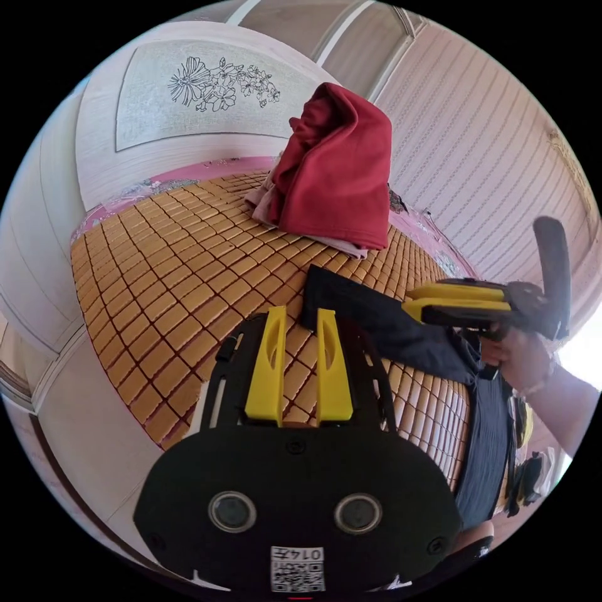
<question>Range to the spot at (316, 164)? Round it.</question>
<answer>24 cm.</answer>
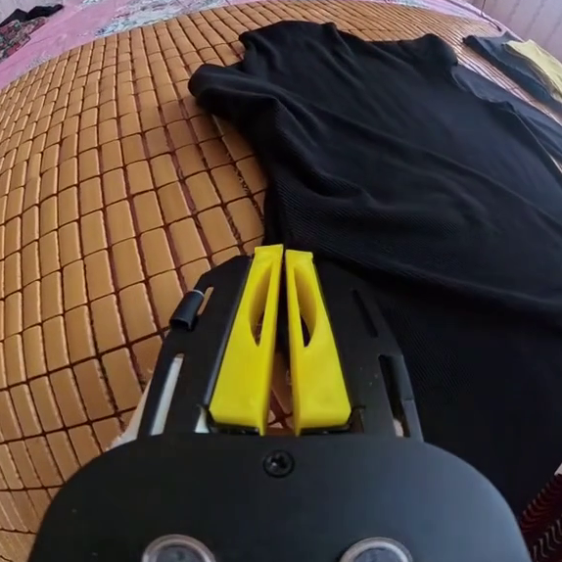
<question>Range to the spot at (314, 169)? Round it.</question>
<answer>24 cm.</answer>
